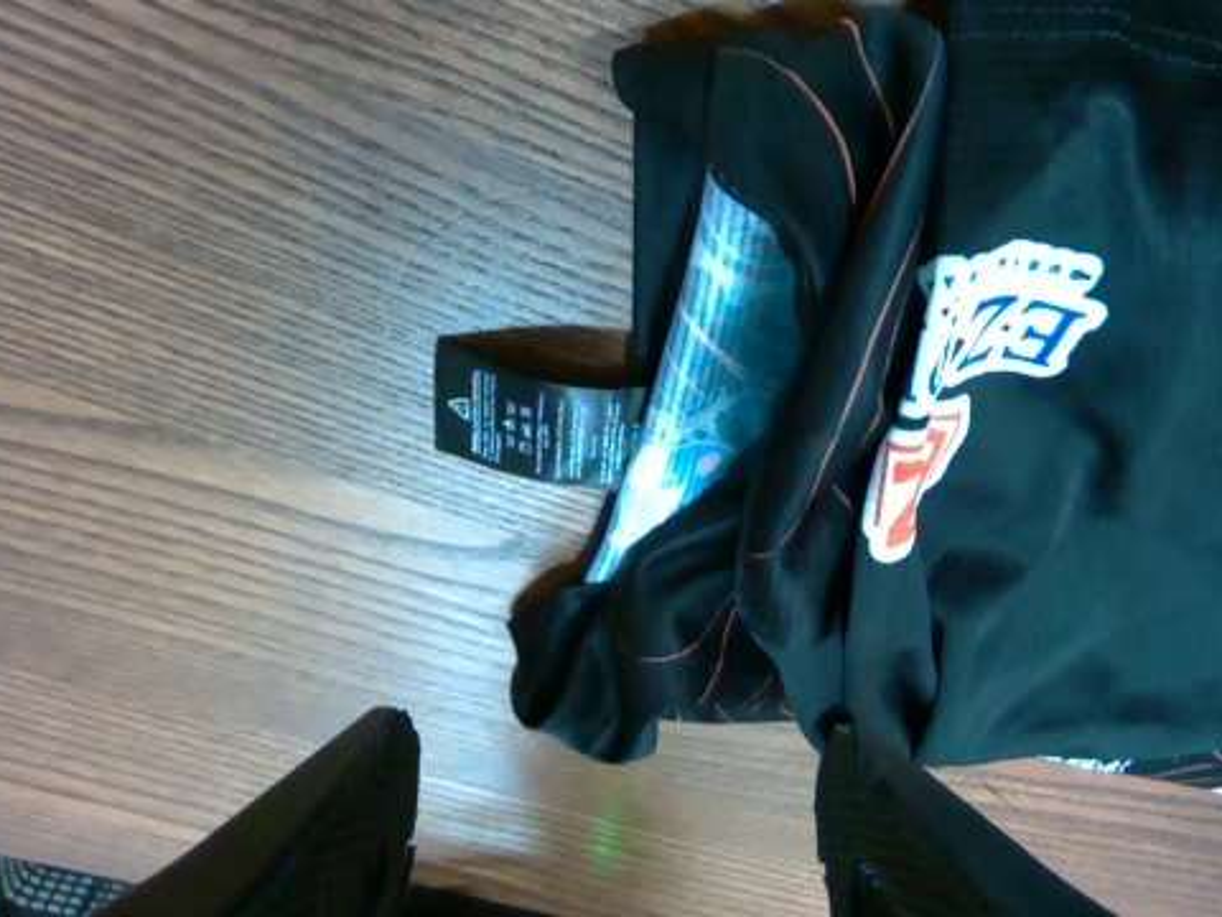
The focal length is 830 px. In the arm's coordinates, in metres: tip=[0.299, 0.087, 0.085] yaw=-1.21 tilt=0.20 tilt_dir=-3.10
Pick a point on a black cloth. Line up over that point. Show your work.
Black cloth: pixel (1157, 597)
Spot straight below the gripper: (650, 364)
Offset right in the picture ≈ 0.113 m
Offset up in the picture ≈ -0.046 m
Picture right, in the arm's axes = (cos(yaw), sin(yaw)) = (cos(-1.21), sin(-1.21)) = (0.353, -0.936)
Picture up, in the arm's axes = (-sin(yaw), cos(yaw)) = (0.936, 0.353)
Move = offset right × picture right + offset up × picture up = 0.113 × (0.353, -0.936) + (-0.046) × (0.936, 0.353) = (-0.003, -0.122) m
Target = tip + move = (0.299, 0.087) + (-0.003, -0.122) = (0.296, -0.035) m
Length of the move = √((-0.003)² + (-0.122)²) = 0.122 m
Lined up already (within 0.02 m)? 0.122 ≥ 0.02, so no
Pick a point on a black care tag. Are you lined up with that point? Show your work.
Black care tag: pixel (551, 431)
Spot straight below the gripper: (650, 364)
Offset right in the picture ≈ -0.020 m
Offset up in the picture ≈ -0.017 m
Picture right, in the arm's axes = (cos(yaw), sin(yaw)) = (cos(-1.21), sin(-1.21)) = (0.353, -0.936)
Picture up, in the arm's axes = (-sin(yaw), cos(yaw)) = (0.936, 0.353)
Move = offset right × picture right + offset up × picture up = -0.020 × (0.353, -0.936) + (-0.017) × (0.936, 0.353) = (-0.023, 0.013) m
Target = tip + move = (0.299, 0.087) + (-0.023, 0.013) = (0.276, 0.100) m
Length of the move = √((-0.023)² + 0.013²) = 0.026 m
Lined up (within 0.02 m)? 0.026 ≥ 0.02, so no
